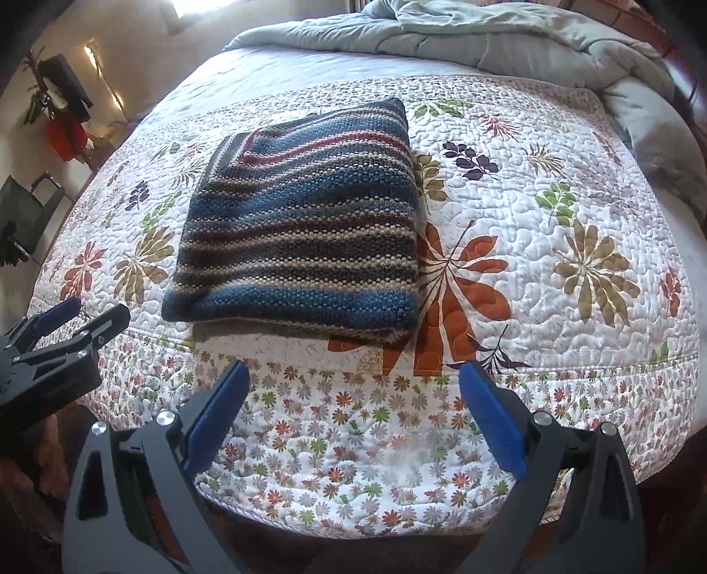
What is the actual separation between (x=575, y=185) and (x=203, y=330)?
1.717 ft

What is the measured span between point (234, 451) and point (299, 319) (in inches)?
5.66

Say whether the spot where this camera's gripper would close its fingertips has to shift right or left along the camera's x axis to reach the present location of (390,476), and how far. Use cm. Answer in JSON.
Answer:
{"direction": "right", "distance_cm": 2.6}

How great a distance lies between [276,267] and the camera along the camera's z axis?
225mm

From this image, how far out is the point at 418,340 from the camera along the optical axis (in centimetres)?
23.1

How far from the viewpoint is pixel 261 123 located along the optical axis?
0.449 metres

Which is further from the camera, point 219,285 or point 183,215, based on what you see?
point 183,215

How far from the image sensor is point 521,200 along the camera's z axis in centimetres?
27.5

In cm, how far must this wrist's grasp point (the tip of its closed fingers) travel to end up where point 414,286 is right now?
9.8

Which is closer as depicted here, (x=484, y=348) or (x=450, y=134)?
(x=484, y=348)

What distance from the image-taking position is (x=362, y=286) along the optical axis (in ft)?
0.700

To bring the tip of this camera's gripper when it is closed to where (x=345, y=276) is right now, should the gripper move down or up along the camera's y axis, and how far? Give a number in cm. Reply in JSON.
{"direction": "up", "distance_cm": 4.8}

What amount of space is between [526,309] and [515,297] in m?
0.016

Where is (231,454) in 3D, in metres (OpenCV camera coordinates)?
(-0.116, 0.152, 0.199)

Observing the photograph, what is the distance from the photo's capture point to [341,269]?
220mm

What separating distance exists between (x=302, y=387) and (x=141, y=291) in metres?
0.266

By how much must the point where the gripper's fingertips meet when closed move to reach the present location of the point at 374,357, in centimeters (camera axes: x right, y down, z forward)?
(1.4, 2.2, 10.0)

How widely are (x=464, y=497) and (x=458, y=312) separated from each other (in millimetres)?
165

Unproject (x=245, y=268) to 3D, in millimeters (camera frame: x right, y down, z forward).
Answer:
(-101, -20, 231)

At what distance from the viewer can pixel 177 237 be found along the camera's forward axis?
12.38 inches

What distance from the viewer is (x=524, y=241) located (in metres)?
0.251

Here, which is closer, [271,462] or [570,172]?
[271,462]

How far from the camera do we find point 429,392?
0.704ft

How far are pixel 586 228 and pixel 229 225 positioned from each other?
419 mm

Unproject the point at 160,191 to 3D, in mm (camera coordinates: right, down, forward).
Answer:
(-366, -185, 383)
